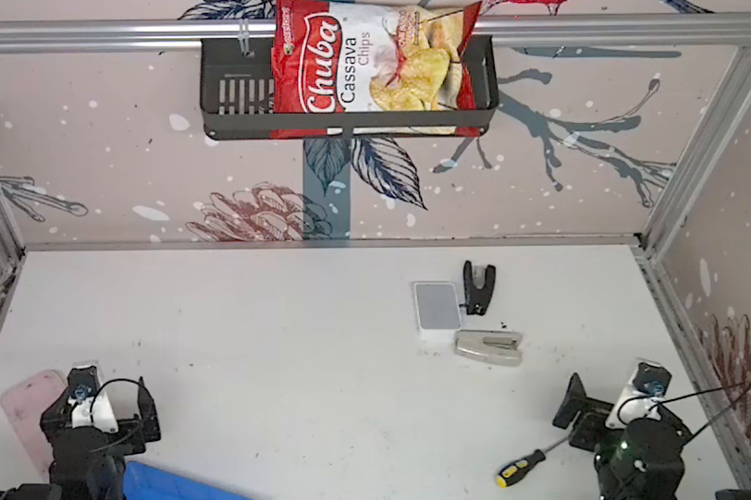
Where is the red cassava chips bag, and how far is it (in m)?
(331, 55), 0.892 m
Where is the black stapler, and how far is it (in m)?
(476, 297), 1.134 m
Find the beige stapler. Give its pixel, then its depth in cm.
(498, 347), 106.2 cm
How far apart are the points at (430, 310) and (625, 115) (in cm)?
44.3
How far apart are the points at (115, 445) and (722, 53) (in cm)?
102.0
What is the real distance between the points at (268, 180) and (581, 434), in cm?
65.2
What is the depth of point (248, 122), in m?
0.939
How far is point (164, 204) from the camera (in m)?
1.212
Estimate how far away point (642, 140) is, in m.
1.108
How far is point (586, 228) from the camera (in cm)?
125.6
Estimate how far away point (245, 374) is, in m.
1.065
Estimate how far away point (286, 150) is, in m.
1.131
